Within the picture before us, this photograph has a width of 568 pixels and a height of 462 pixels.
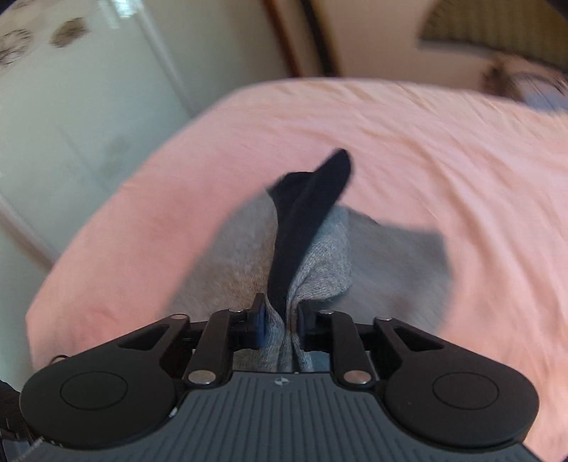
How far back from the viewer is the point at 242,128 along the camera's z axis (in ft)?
1.77

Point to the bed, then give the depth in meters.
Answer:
(425,142), 0.332 meters

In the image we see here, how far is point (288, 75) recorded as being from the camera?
137.8 centimetres

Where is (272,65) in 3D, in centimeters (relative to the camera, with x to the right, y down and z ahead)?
(-5.3, -95.9, 125.0)

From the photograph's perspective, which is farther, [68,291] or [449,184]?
[68,291]

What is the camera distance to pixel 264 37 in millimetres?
1135

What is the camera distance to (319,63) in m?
1.05

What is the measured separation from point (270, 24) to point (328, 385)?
64.90 inches

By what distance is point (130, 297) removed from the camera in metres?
0.33

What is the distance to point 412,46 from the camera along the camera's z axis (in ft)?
2.92

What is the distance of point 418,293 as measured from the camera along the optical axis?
208mm

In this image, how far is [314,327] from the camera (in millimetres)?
94

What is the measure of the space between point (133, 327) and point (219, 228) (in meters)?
0.18

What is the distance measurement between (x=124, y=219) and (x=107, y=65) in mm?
584

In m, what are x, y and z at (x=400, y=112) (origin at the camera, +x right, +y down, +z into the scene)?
(0.214, -0.227, 0.404)

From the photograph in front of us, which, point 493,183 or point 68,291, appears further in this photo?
point 68,291

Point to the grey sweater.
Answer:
(319,256)

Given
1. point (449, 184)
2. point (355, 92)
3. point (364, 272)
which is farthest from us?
point (355, 92)

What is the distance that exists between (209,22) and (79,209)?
93.4 centimetres
